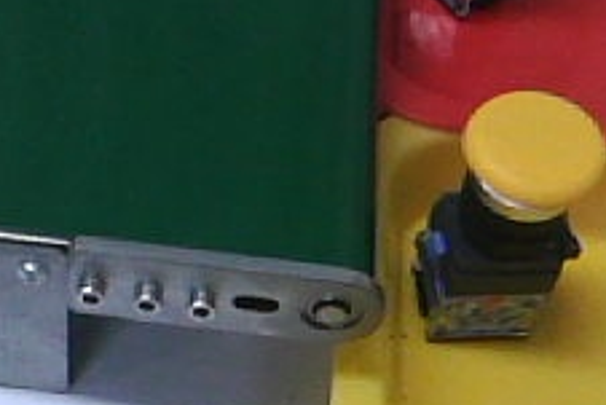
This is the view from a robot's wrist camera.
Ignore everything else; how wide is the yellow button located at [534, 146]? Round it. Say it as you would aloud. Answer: four centimetres
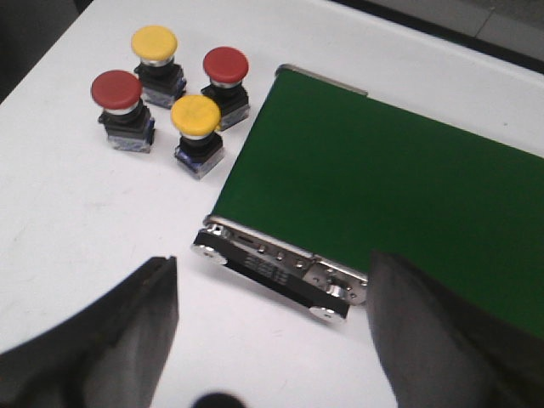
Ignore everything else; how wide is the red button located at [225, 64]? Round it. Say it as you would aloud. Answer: four centimetres
